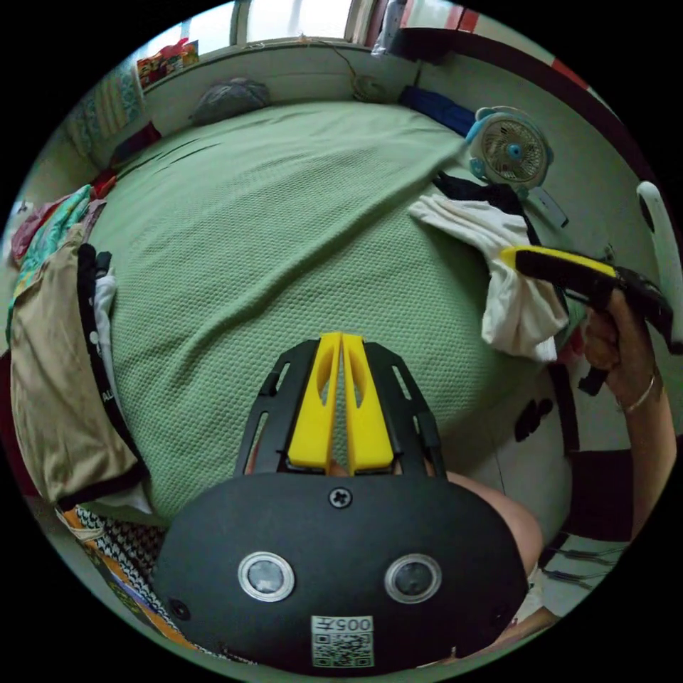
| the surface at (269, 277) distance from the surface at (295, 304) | 4.6 cm |
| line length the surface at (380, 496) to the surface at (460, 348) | 22.3 cm |
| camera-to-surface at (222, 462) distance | 17.2 cm |
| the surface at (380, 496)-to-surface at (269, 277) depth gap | 16.4 cm |
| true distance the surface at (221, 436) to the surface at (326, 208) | 33.0 cm |
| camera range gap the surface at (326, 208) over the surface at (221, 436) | 8.0 cm |
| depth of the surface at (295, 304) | 21.3 cm |
